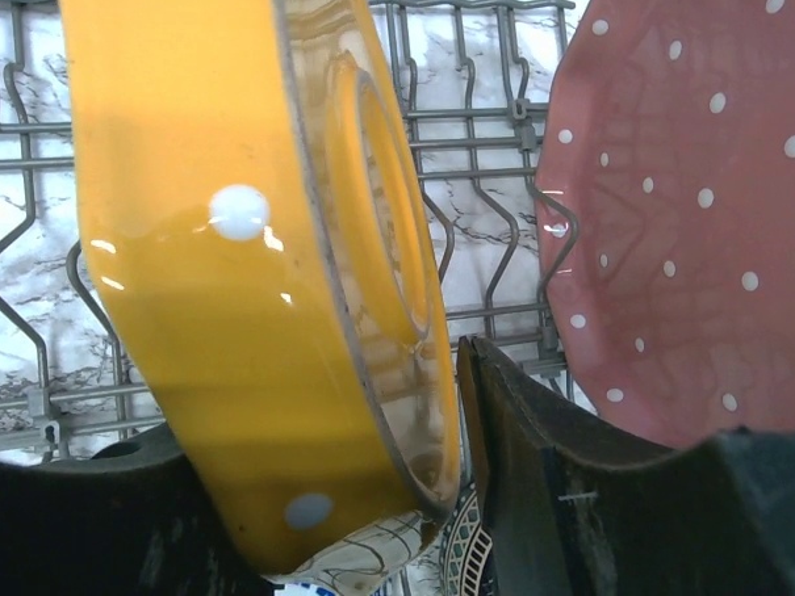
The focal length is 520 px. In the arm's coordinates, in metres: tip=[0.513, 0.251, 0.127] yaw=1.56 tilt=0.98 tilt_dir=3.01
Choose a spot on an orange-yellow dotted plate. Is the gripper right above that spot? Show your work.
Orange-yellow dotted plate: pixel (254, 229)
Where the gripper would land: (362, 345)
Error right in the image ~ -0.028 m
Error up in the image ~ 0.018 m
Image right, in the arm's axes = (cos(yaw), sin(yaw)) = (cos(1.56), sin(1.56)) = (0.011, 1.000)
Image up, in the arm's axes = (-sin(yaw), cos(yaw)) = (-1.000, 0.011)
Move = error right * image right + error up * image up = -0.028 * (0.011, 1.000) + 0.018 * (-1.000, 0.011) = (-0.018, -0.028) m
Goal = tip + move = (0.513, 0.251) + (-0.018, -0.028) = (0.495, 0.223) m
Length of the move = sqrt((-0.018)**2 + (-0.028)**2) = 0.033 m
Lined up (within 0.02 m)? 0.033 >= 0.02, so no
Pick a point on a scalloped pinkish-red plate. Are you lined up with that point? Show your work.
Scalloped pinkish-red plate: pixel (686, 149)
Where the gripper would land: (362, 345)
Error right in the image ~ 0.109 m
Error up in the image ~ 0.070 m
Image right, in the arm's axes = (cos(yaw), sin(yaw)) = (cos(1.56), sin(1.56)) = (0.011, 1.000)
Image up, in the arm's axes = (-sin(yaw), cos(yaw)) = (-1.000, 0.011)
Move = error right * image right + error up * image up = 0.109 * (0.011, 1.000) + 0.070 * (-1.000, 0.011) = (-0.069, 0.110) m
Goal = tip + move = (0.513, 0.251) + (-0.069, 0.110) = (0.444, 0.361) m
Length of the move = sqrt((-0.069)**2 + 0.110**2) = 0.130 m
Lined up (within 0.02 m)? 0.130 >= 0.02, so no
